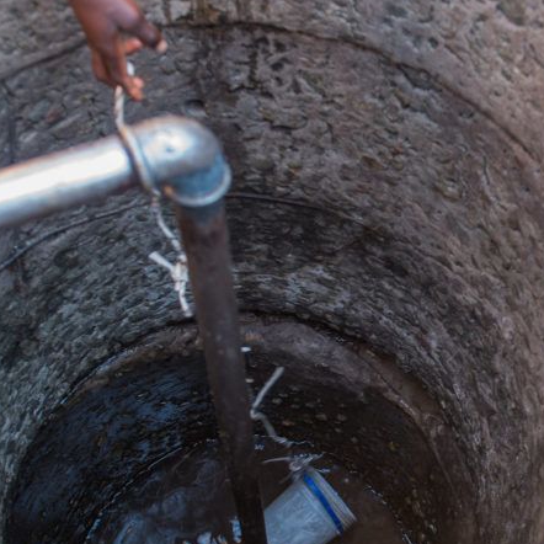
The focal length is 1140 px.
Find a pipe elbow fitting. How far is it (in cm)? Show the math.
Location: (182, 159)
Opposite edges: (139, 122), (223, 196)
Span in the image = √((223 - 139)² + (196 - 122)²) = 112 px
Real span ≈ 11.0 cm
Depth = focal length × real span / span in the image = 1140 × 11.0 / 112 = 112.0 cm
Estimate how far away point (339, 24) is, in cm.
158.8
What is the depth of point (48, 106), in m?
1.610
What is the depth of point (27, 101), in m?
1.585
